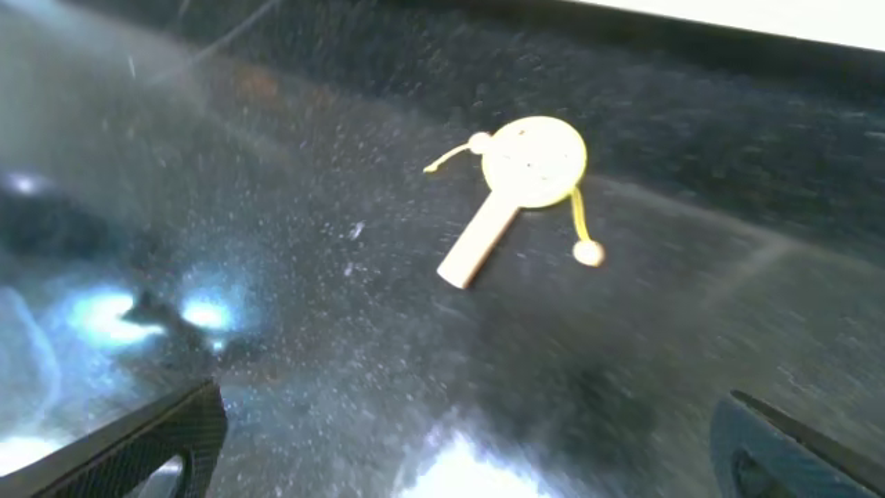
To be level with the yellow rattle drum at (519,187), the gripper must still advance 15.0 centimeters.
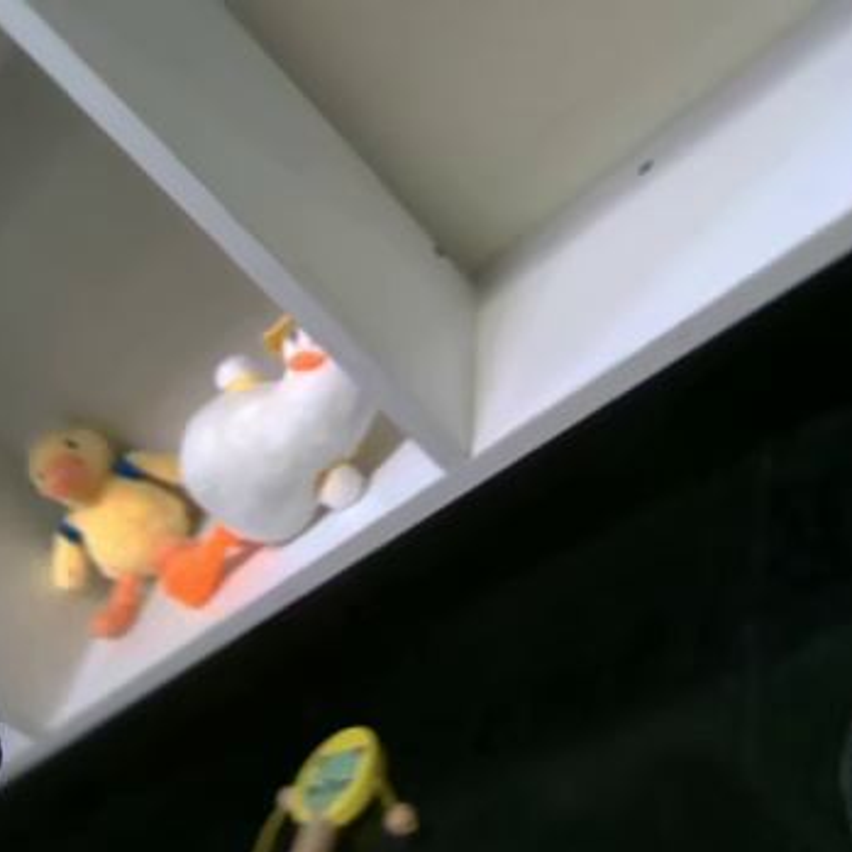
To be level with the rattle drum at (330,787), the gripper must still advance 18.4 centimeters.
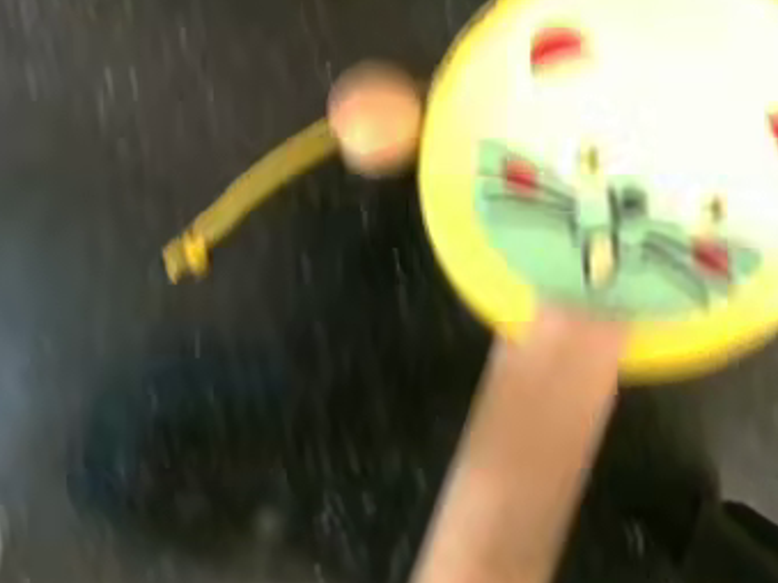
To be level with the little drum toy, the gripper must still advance 1.3 centimeters.
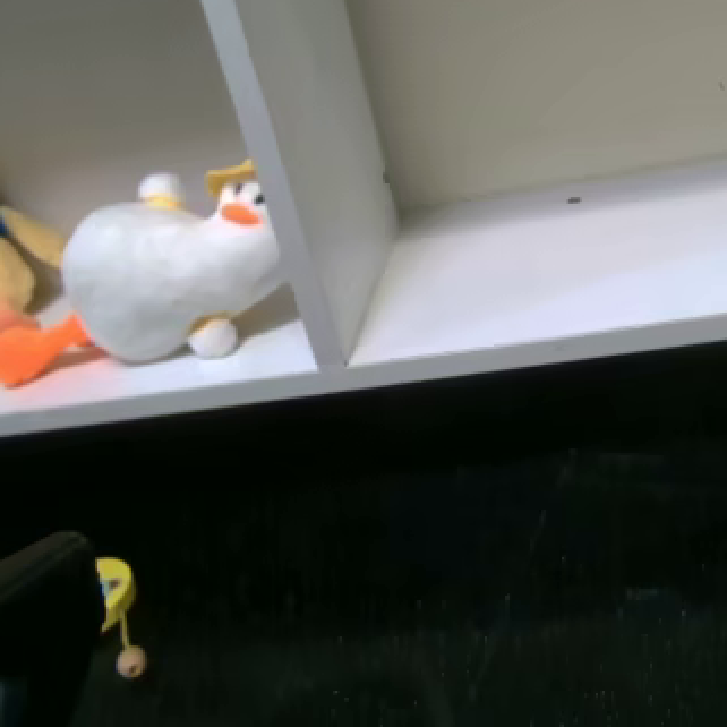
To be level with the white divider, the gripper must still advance 22.4 centimeters.
